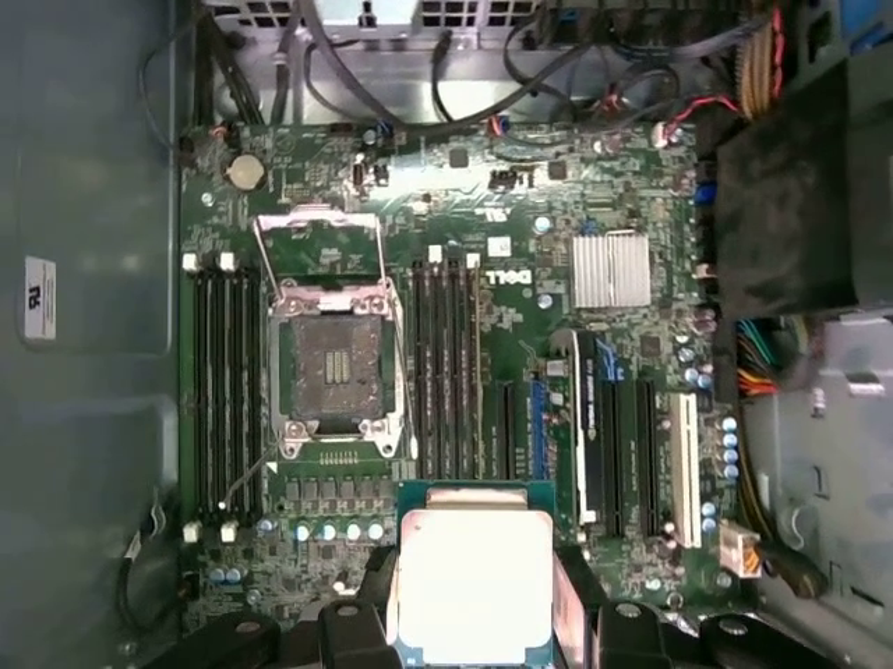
<question>Quick check: width of the finned silver heatsink?
a: 14 in
b: 4 in
c: 2 in
d: 7 in</question>
<answer>c</answer>
<question>The cpu at (470,584) is how far from the finned silver heatsink at (610,271)?
a: 5 in
b: 3 in
c: 8 in
d: 14 in</question>
<answer>c</answer>
<question>The socket and the cpu: which one is nearer to the camera?
a: the socket
b: the cpu</question>
<answer>b</answer>
